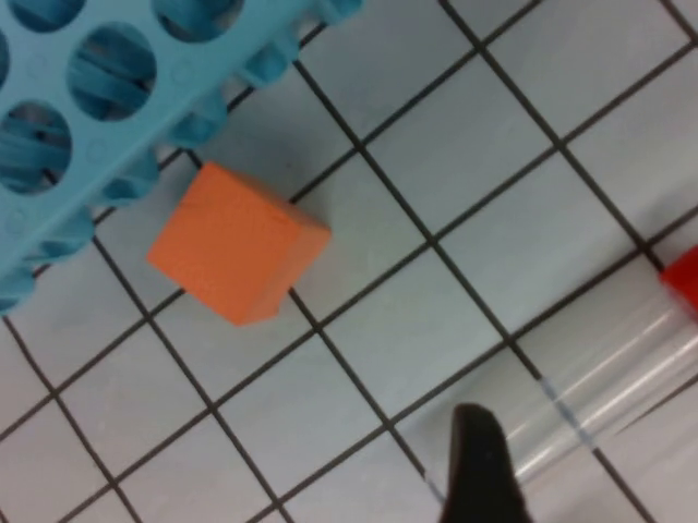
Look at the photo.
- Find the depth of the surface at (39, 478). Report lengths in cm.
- Its depth is about 24.1 cm.
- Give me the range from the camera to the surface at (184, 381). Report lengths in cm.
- Roughly 22.7 cm from the viewpoint.
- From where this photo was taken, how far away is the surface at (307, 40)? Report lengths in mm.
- Maybe 218 mm.
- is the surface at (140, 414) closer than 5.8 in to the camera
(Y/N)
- N.
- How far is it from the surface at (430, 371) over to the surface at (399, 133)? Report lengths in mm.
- The distance is about 76 mm.
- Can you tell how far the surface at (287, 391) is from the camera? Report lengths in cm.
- I'd say 21.9 cm.
